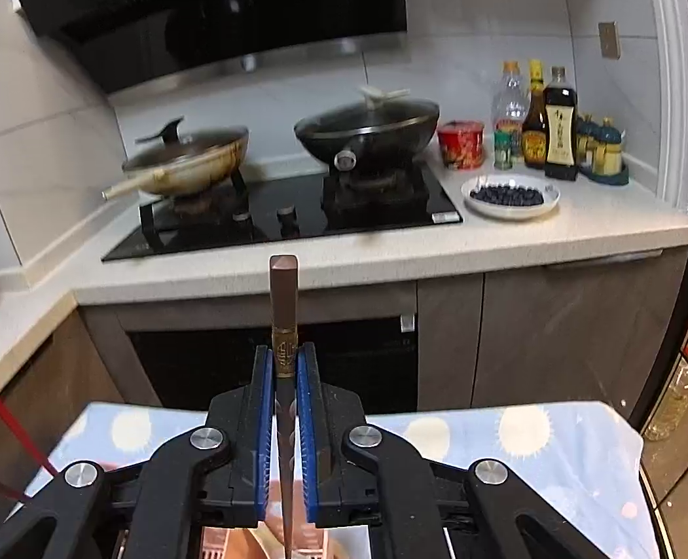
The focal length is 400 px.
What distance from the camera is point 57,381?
2.120 ft

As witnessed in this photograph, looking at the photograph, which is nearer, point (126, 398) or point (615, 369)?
point (615, 369)

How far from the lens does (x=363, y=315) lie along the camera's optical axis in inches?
28.43

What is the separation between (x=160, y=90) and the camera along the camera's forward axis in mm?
1024

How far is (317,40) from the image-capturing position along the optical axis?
93.5cm

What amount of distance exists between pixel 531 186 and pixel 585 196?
0.145 metres

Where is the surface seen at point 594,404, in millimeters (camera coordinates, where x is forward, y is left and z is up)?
(402, -304, -149)

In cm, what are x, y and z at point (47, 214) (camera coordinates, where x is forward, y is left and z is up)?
(78.8, 71.6, 15.4)

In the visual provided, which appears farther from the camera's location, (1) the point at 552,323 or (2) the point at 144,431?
(1) the point at 552,323

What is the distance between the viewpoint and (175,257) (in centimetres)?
76.4

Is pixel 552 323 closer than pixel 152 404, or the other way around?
pixel 552 323

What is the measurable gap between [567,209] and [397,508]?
0.823m

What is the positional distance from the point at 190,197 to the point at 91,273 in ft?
1.021

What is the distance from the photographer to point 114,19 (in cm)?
75.1

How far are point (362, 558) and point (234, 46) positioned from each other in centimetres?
111.3

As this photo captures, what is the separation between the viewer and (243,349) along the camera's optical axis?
2.563 feet

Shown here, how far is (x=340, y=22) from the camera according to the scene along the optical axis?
889 millimetres
